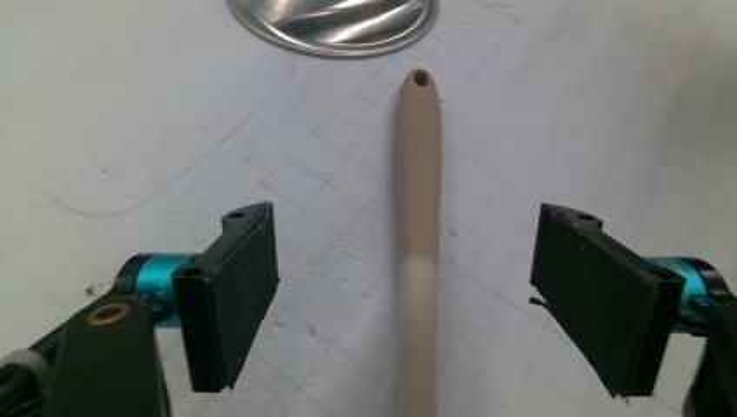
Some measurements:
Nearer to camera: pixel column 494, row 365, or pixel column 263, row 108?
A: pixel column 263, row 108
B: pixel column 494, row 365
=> B
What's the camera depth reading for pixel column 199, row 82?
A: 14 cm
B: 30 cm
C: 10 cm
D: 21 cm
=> D
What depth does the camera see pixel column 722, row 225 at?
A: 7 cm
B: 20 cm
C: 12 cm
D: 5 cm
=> B
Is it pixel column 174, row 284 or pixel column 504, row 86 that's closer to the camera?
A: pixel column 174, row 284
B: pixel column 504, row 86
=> A
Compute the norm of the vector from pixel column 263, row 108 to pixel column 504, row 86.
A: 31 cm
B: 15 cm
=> B
